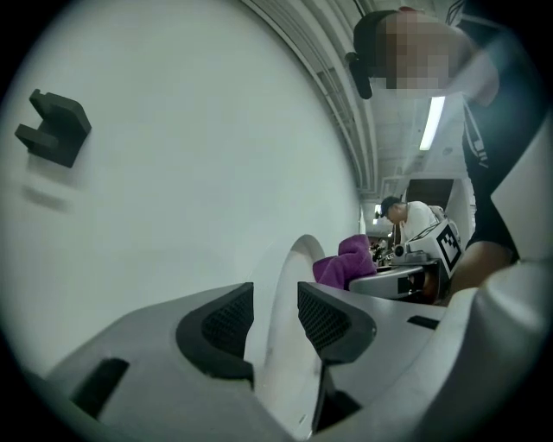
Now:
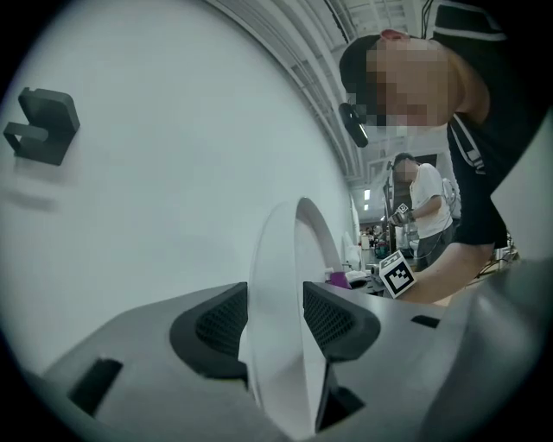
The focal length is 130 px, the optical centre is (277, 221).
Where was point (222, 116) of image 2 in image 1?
[236, 122]
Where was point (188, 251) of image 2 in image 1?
[186, 257]
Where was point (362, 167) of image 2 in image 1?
[376, 182]
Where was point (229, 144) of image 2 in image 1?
[239, 153]
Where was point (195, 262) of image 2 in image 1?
[191, 268]
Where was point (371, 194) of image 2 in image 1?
[382, 209]
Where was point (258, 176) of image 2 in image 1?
[265, 187]
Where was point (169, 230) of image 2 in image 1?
[170, 237]
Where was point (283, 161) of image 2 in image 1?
[294, 171]
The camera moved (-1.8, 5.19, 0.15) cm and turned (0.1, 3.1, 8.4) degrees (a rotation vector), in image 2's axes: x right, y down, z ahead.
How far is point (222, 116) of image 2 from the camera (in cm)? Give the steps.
Match in image 1: (236, 122)
Lens distortion: too large to triangulate
Depth by eye: about 35.0 cm
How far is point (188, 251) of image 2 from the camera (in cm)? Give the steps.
Match in image 1: (186, 257)
Lens distortion: too large to triangulate
Depth by eye: about 26.0 cm
